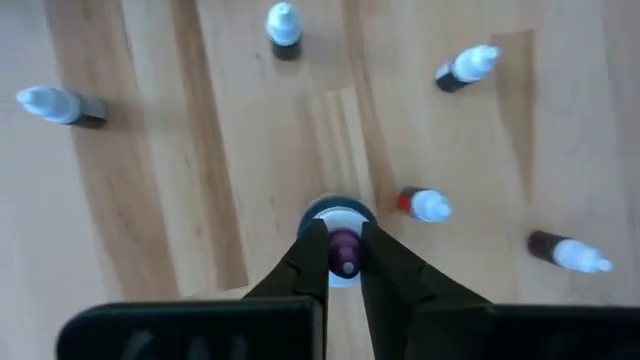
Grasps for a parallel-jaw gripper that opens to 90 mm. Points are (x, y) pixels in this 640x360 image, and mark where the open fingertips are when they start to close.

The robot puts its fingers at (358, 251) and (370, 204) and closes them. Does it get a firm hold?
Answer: No

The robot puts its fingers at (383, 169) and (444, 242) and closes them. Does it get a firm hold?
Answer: Yes

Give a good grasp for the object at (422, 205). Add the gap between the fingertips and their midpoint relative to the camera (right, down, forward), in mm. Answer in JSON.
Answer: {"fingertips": [[408, 234], [425, 172]], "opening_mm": 39, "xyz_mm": [57, 12, 195]}

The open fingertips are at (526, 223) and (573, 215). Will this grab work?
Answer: No

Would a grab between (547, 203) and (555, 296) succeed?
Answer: Yes

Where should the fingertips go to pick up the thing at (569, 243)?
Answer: [[518, 257], [590, 243]]

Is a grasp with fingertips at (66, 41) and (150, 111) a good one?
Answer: No

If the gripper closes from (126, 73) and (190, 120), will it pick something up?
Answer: No

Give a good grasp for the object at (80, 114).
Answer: [[34, 77], [122, 146]]

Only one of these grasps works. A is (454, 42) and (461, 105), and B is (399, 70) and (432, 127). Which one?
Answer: A

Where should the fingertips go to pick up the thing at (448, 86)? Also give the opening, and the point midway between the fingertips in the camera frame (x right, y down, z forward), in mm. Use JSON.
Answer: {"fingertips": [[440, 45], [472, 102]], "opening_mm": 39, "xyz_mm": [81, -66, 195]}

